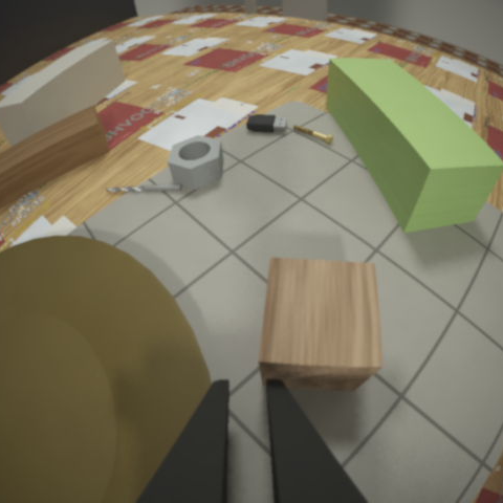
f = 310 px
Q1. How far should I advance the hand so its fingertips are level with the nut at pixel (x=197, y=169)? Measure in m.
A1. 0.110 m

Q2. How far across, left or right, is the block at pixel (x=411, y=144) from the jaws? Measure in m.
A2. 0.081 m right

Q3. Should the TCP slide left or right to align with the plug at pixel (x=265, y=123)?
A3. right

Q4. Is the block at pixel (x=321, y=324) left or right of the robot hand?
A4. right

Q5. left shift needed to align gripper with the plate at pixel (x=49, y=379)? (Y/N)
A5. Y

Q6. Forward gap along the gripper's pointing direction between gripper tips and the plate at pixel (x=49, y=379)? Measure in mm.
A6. 15 mm

